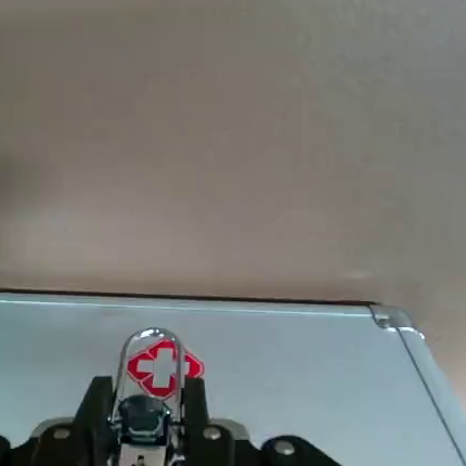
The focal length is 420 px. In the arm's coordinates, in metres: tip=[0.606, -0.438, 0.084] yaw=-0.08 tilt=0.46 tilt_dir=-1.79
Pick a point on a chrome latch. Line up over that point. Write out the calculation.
Chrome latch: pixel (139, 444)
Spot straight below the gripper: (149, 400)
Error right in the image: about -0.001 m
Error up in the image: about 0.000 m
Image right, in the arm's axes = (cos(yaw), sin(yaw)) = (cos(-0.08), sin(-0.08)) = (0.997, -0.080)
Image up, in the arm's axes = (-sin(yaw), cos(yaw)) = (0.080, 0.997)
Move = error right * image right + error up * image up = -0.001 * (0.997, -0.080) + 0.000 * (0.080, 0.997) = (-0.001, 0.000) m
New position = tip + move = (0.606, -0.438) + (-0.001, 0.000) = (0.605, -0.438) m
Distance to move = sqrt((-0.001)^2 + 0.000^2) = 0.001 m
Already lined up (within 0.02 m)? 0.001 < 0.02, so yes
